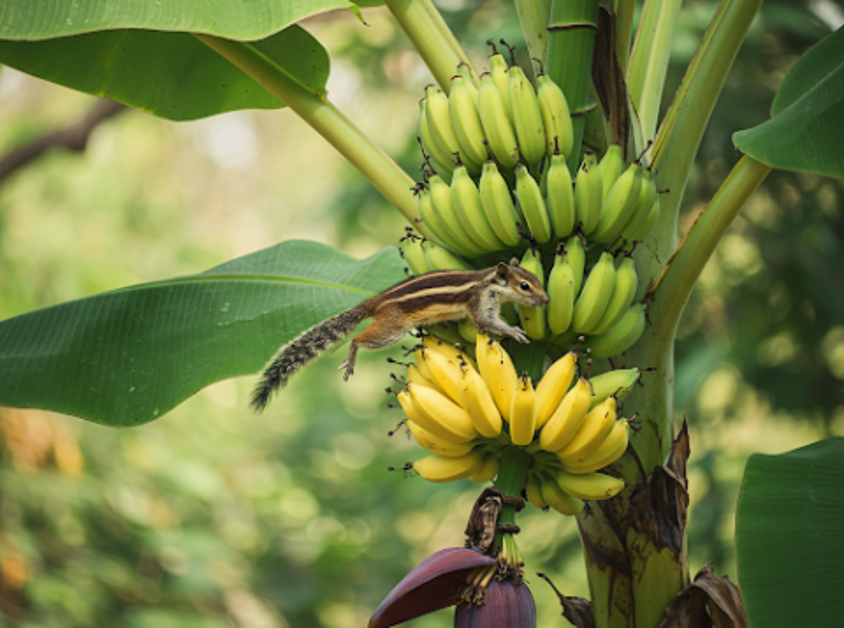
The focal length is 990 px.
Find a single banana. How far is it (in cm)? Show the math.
Position in the image: (526, 116)
Opposite edges: (516, 65), (537, 162)
Apparent size = √((537 - 516)² + (162 - 65)²) = 99 px
True size ≈ 9.2 cm
Distance = focal length · true size / apparent size = 990 · 9.2 / 99 = 92.0 cm
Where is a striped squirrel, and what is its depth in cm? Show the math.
Position in the image: (407, 317)
Opposite edges: (252, 394), (533, 275)
Apparent size = √((533 - 252)² + (394 - 275)²) = 305 px
True size ≈ 29.0 cm
Distance = focal length · true size / apparent size = 990 · 29.0 / 305 = 94.1 cm
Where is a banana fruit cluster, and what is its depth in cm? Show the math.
Position in the image: (514, 417)
Opposite edges: (400, 393), (626, 445)
Apparent size = √((626 - 400)² + (445 - 393)²) = 232 px
True size ≈ 21.1 cm
Distance = focal length · true size / apparent size = 990 · 21.1 / 232 = 90.0 cm
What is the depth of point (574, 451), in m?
0.891
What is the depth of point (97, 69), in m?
1.139
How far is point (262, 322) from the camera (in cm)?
106.9
